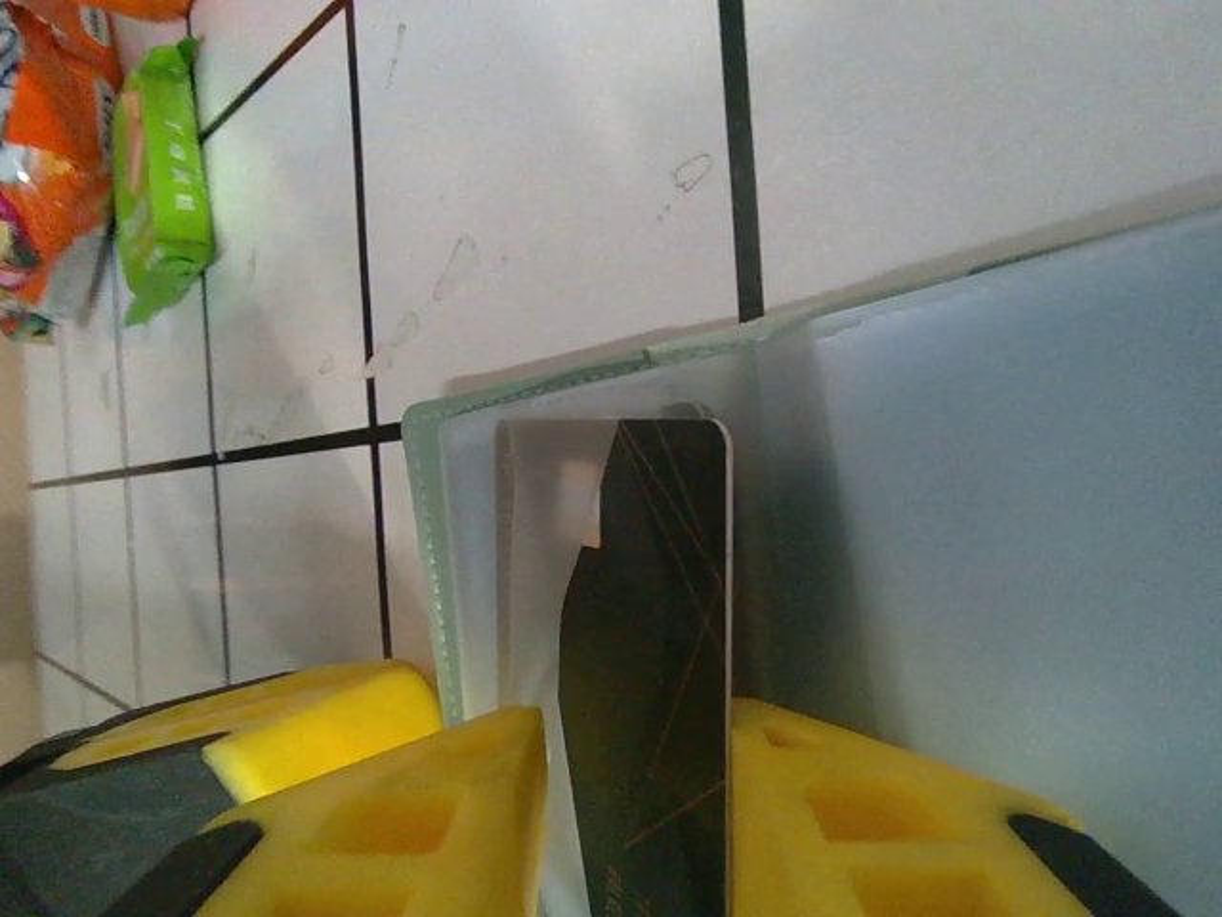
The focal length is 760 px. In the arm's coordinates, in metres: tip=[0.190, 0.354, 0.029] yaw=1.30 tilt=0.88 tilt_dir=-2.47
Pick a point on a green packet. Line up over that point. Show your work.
Green packet: pixel (163, 182)
Where the gripper would land: (640, 739)
Offset right in the image ≈ -0.183 m
Offset up in the image ≈ 0.122 m
Image right, in the arm's axes = (cos(yaw), sin(yaw)) = (cos(1.30), sin(1.30)) = (0.267, 0.964)
Image up, in the arm's axes = (-sin(yaw), cos(yaw)) = (-0.964, 0.267)
Move = offset right × image right + offset up × image up = -0.183 × (0.267, 0.964) + 0.122 × (-0.964, 0.267) = (-0.166, -0.144) m
Target = tip + move = (0.190, 0.354) + (-0.166, -0.144) = (0.024, 0.210) m
Length of the move = √((-0.166)² + (-0.144)²) = 0.220 m
Lined up already (within 0.02 m)? 0.220 ≥ 0.02, so no
